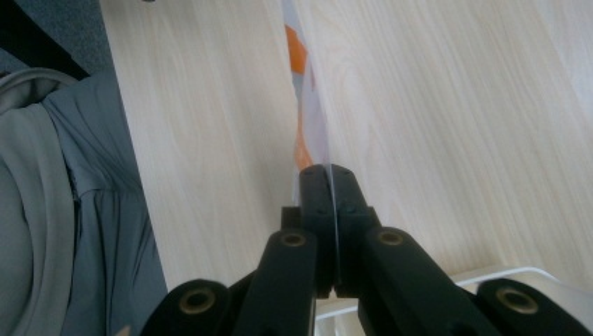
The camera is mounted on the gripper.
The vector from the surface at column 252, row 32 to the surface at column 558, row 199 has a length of 15 inches.
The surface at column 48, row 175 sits 15 inches from the camera.
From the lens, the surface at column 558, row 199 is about 12 inches away.
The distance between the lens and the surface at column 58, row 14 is 41 inches.
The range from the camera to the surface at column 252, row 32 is 14 inches.
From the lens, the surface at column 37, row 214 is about 14 inches away.
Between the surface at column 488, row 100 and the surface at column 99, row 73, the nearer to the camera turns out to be the surface at column 488, row 100.
